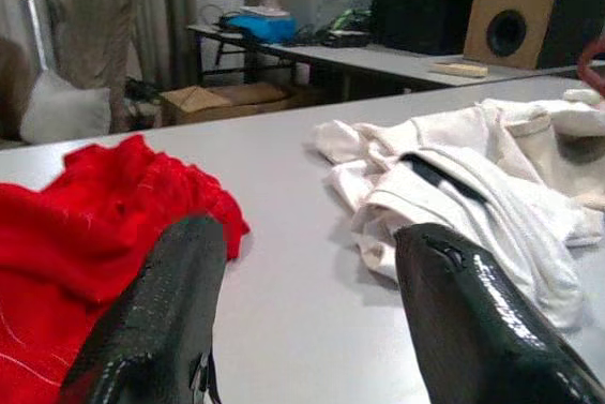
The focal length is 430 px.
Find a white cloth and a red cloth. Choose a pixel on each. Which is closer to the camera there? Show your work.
White cloth: at (525, 223), depth ≈ 27.9 cm
Red cloth: at (30, 265), depth ≈ 21.2 cm
Depths: 21.2 < 27.9
Closer to the camera: red cloth
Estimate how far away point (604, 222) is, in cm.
36.4
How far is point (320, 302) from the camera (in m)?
0.27
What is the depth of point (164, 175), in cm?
30.8
